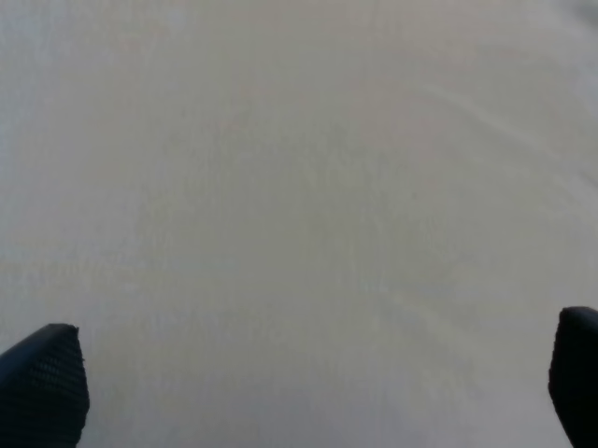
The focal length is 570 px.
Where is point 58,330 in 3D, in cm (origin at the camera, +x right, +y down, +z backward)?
(-4.8, 2.1, -11.4)

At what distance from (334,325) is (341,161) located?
138 millimetres

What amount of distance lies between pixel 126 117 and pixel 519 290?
12.90 inches

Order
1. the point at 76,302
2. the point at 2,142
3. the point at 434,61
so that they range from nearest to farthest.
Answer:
the point at 76,302 → the point at 2,142 → the point at 434,61

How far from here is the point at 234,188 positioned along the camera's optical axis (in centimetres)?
43.2

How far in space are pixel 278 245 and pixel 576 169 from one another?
24.9 centimetres

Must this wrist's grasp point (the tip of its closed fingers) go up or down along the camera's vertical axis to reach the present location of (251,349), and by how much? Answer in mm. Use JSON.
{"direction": "down", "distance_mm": 52}

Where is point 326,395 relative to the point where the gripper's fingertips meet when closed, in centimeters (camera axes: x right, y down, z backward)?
(1.2, 7.8, -23.5)

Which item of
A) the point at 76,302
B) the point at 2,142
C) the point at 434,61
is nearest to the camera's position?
the point at 76,302

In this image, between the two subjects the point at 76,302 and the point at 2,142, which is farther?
the point at 2,142

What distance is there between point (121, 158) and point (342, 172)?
0.560 feet

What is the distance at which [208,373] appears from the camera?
0.36 metres

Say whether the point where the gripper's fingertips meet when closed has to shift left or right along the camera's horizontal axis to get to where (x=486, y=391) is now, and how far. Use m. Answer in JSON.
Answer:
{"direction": "right", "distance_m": 0.112}

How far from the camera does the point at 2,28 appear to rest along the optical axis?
1.643ft

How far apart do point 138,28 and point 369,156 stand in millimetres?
241

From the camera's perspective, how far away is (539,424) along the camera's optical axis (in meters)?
0.35

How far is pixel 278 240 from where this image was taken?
0.41m

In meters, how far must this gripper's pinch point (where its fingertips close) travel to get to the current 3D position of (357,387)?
0.25

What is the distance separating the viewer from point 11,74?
475 mm

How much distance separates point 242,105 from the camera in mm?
477

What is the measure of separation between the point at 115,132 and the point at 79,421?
1.220ft

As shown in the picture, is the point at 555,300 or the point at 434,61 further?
the point at 434,61

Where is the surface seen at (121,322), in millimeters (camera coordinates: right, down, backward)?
(-117, 63, -374)

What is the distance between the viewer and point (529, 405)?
1.173ft

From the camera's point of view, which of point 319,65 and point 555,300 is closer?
point 555,300

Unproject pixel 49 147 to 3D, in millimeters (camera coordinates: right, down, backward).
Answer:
(-194, -60, -441)

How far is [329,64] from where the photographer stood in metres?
0.51
